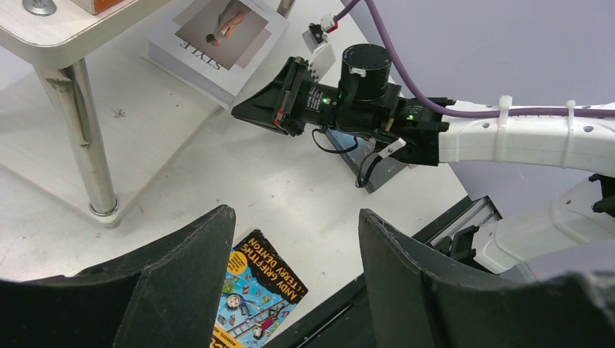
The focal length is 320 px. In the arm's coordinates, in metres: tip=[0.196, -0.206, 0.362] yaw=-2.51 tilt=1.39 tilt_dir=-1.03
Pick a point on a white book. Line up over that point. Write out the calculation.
White book: pixel (212, 36)
Going straight down, the gripper lands at: (189, 296)
Offset right in the picture ~ -0.047 m (measured in the arm's xy plane; from this camera angle, the point appears right of the landing spot)
Offset up in the picture ~ 0.370 m
Picture right, in the arm's axes = (cos(yaw), sin(yaw)) = (cos(-2.51), sin(-2.51)) = (-0.807, -0.590)
Picture up, in the arm's axes = (-sin(yaw), cos(yaw)) = (0.590, -0.807)
Move = offset right * picture right + offset up * picture up = -0.047 * (-0.807, -0.590) + 0.370 * (0.590, -0.807) = (0.256, -0.271) m
Goal = tip + move = (0.196, -0.206) + (0.256, -0.271) = (0.452, -0.477) m
Length of the move = sqrt(0.256**2 + (-0.271)**2) = 0.373 m
Lined up before the move (within 0.02 m)? 0.373 >= 0.02, so no
